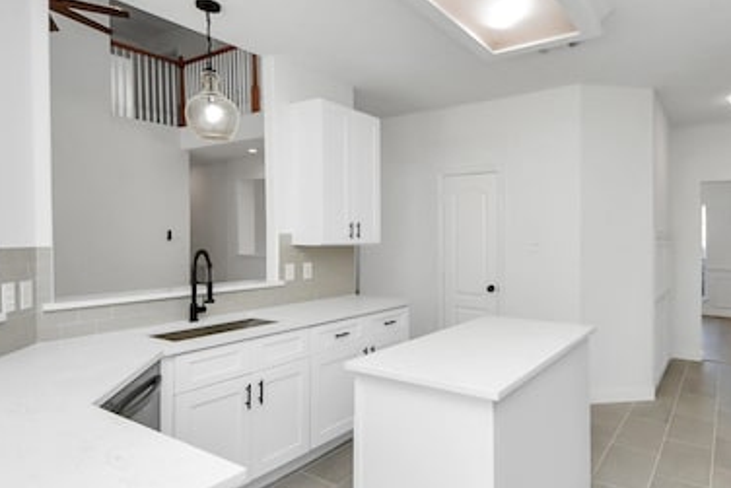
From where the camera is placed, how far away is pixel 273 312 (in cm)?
336

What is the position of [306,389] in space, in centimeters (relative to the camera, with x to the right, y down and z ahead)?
(-32, 86, 295)

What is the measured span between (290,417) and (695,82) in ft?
13.0

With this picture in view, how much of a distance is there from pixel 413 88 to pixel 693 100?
2.64 metres

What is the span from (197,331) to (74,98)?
3302mm

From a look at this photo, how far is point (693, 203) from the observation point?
4.86 metres

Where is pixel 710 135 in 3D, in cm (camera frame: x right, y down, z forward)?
(393, -124, 474)

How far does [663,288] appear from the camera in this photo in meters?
4.35

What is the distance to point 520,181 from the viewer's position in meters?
4.09

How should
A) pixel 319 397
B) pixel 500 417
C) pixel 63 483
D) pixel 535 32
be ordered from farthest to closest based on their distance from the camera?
pixel 319 397, pixel 535 32, pixel 500 417, pixel 63 483

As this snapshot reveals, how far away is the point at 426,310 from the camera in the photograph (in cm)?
480

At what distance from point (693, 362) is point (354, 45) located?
4.88 m

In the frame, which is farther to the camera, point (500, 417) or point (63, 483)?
point (500, 417)

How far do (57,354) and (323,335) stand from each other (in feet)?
4.38

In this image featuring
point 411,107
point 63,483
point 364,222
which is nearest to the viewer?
point 63,483

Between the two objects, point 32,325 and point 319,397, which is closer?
point 32,325

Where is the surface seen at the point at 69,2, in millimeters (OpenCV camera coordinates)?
(-1825, -1539, 3185)

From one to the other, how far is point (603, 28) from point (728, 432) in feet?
9.70

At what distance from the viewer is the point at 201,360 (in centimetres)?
246

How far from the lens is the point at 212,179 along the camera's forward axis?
24.8ft

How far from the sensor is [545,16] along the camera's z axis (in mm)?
2099

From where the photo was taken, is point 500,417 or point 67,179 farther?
point 67,179

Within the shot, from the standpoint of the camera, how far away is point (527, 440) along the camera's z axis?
181cm
